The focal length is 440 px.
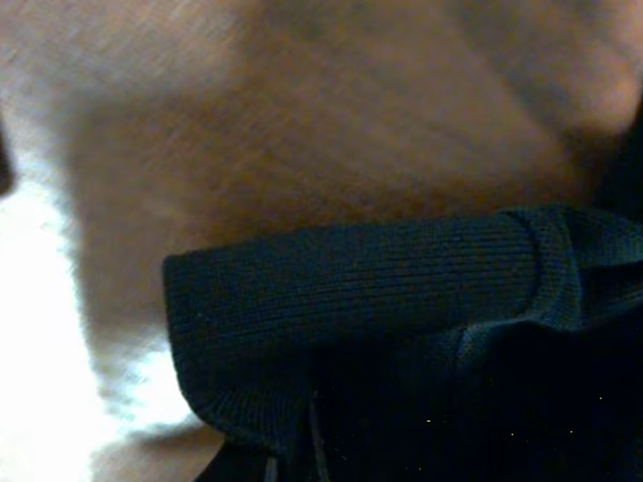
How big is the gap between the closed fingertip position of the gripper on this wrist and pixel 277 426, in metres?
0.026

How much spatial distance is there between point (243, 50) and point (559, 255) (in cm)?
7.0

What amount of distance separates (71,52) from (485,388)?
105mm

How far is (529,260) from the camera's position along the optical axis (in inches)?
3.28

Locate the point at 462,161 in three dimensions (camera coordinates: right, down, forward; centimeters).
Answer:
(2.7, -1.5, 8.5)

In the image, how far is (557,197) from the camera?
0.300 ft

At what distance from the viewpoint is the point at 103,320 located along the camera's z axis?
8.1 cm

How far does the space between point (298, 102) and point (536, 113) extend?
0.046m

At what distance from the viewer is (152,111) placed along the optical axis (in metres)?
0.069

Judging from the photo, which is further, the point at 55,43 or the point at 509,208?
the point at 509,208

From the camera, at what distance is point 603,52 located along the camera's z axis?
0.083 metres

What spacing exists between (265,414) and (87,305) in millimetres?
39

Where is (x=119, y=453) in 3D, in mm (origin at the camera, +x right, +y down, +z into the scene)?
(-44, 47, 92)

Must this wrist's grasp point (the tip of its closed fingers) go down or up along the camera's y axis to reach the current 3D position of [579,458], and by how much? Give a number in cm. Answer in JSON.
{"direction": "down", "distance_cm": 1.8}

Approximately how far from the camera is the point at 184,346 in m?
0.070

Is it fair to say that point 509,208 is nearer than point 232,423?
No

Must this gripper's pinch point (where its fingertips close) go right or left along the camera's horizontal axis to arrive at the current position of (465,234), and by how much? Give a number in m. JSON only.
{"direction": "right", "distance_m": 0.033}

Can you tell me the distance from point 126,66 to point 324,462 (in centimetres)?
6.6

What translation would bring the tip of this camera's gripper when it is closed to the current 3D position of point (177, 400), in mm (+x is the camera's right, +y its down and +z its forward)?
(-24, 0, -4)

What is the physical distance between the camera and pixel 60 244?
0.242ft

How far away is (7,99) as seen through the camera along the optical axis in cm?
6.4

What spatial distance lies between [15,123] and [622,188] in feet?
0.374

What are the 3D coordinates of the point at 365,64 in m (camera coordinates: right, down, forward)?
(0.007, -0.030, 0.074)

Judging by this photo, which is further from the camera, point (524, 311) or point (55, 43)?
point (524, 311)

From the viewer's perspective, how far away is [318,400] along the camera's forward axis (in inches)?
3.08
